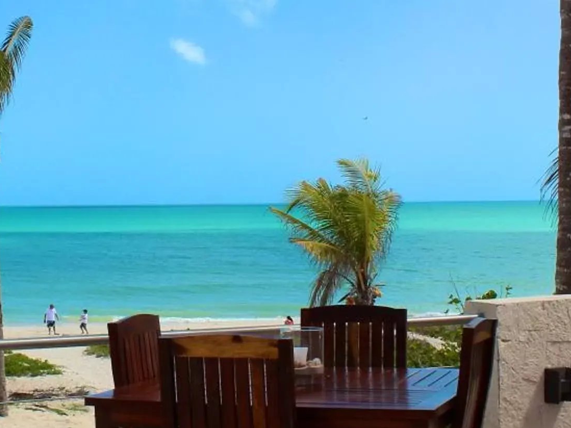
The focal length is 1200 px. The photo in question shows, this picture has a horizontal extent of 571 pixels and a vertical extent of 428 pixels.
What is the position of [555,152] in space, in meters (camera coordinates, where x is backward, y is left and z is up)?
(-11.56, -2.48, 0.59)

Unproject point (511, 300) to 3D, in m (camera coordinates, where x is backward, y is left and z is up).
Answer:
(-6.99, -1.24, -0.47)

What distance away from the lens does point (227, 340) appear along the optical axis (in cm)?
410

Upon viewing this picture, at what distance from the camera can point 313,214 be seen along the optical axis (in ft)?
68.5

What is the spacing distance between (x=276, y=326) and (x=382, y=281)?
5184cm

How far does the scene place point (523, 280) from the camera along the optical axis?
61143mm

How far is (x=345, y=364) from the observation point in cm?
586

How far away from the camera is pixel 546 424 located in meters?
7.03

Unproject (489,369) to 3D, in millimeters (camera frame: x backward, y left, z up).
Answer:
(-4760, -762, -585)

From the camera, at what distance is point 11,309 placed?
5119 cm

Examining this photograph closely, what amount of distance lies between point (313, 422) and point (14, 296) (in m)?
52.5

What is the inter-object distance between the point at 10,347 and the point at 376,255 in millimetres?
15252

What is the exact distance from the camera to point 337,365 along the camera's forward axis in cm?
578

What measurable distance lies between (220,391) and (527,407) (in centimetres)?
327

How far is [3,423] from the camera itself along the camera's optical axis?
2222 centimetres

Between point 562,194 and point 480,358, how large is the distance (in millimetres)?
4136

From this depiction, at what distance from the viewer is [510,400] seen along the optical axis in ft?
22.6

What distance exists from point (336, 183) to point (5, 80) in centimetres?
690
